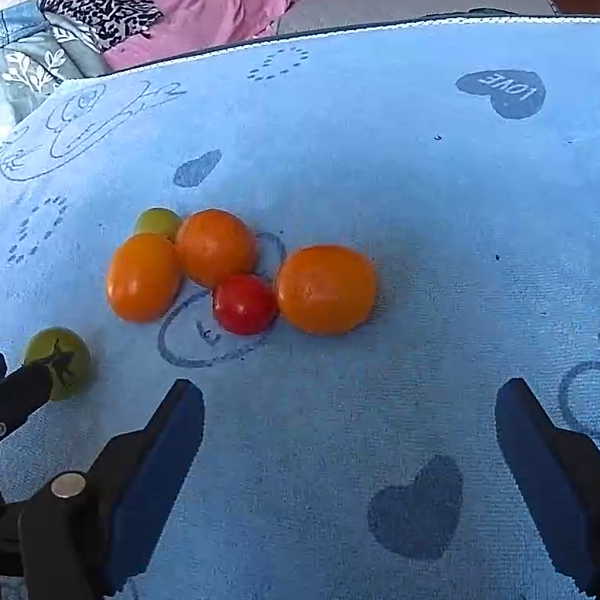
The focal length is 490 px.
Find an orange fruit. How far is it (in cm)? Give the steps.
Location: (326, 288)
Edge pixels: (275, 290), (375, 290)
Apparent size = 375 - 275 = 100 px
Physical size: about 4.0 cm
Distance = focal length * physical size / apparent size = 490 * 4.0 / 100 = 19.6 cm
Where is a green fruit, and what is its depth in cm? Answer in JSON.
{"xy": [59, 348], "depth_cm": 18.5}
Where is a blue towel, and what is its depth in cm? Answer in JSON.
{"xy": [589, 210], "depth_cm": 21.5}
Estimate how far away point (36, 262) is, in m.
0.27
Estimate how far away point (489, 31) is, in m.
0.39
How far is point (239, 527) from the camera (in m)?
0.15
